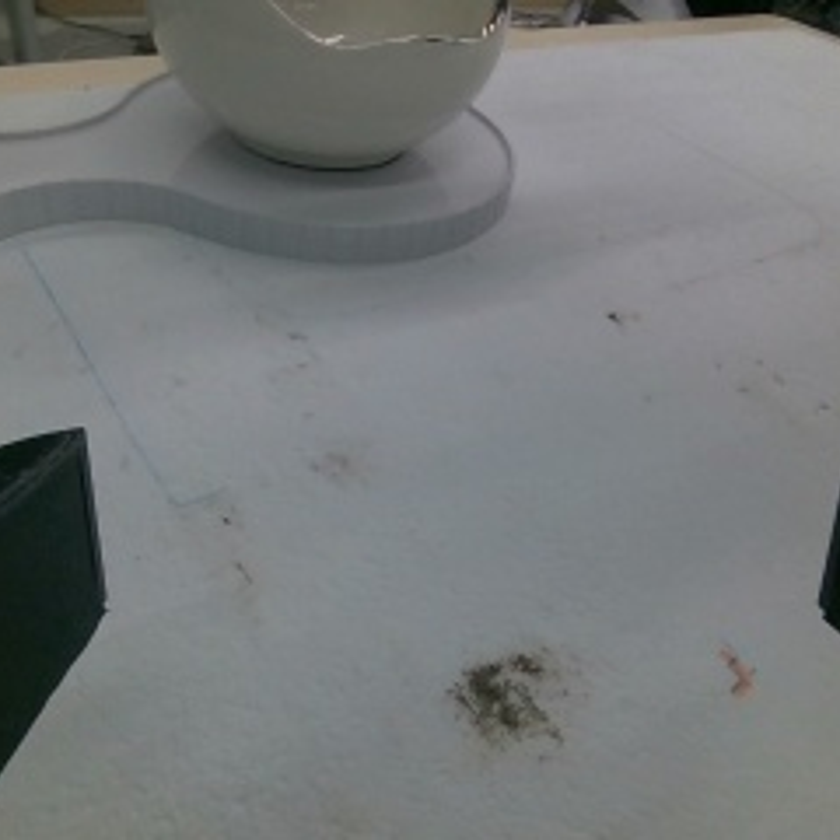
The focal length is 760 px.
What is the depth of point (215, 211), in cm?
27.4
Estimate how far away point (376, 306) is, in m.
0.262
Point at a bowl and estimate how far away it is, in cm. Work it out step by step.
Position in the image: (327, 89)
Edges: (183, 84), (481, 84)
Size in the image = 481 - 183 = 298 px
Physical size ≈ 10.8 cm
Distance = focal length * physical size / size in the image = 760 * 10.8 / 298 = 27.5 cm
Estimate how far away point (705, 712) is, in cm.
16.3
